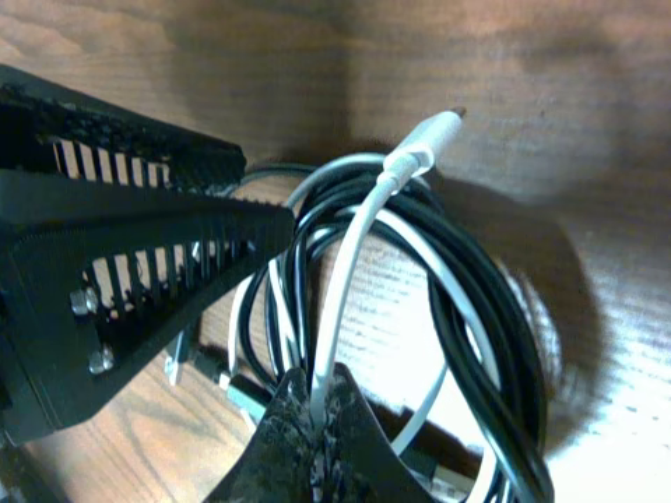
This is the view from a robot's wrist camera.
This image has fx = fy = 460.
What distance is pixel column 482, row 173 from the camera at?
0.12 m

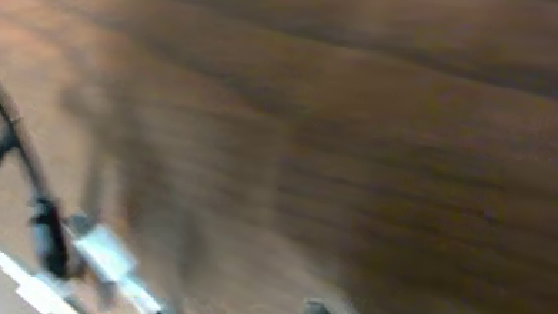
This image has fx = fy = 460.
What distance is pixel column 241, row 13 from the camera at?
0.12 m

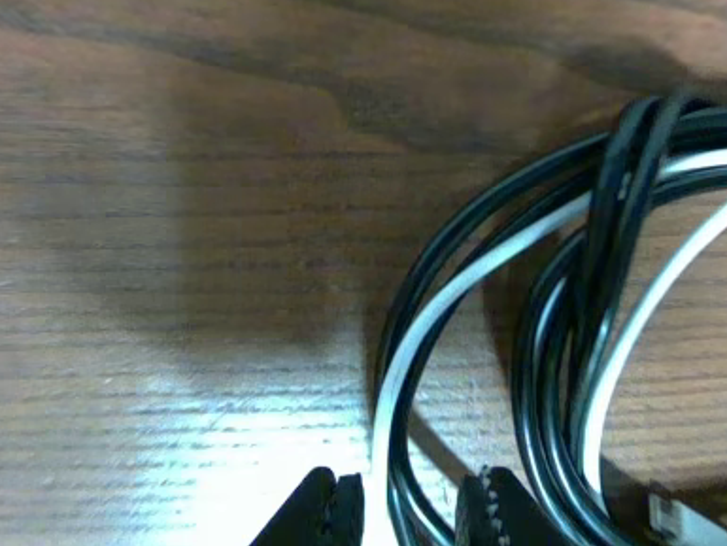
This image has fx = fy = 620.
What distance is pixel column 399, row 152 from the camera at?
0.12 m

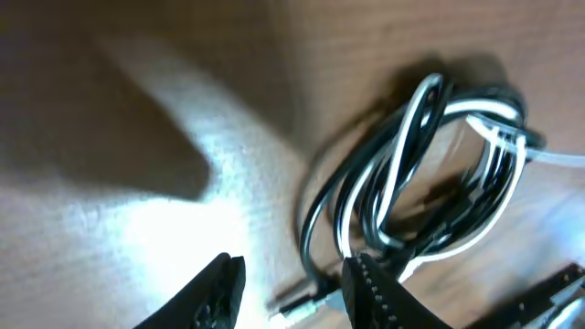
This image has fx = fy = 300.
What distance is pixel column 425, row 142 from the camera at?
0.12 m

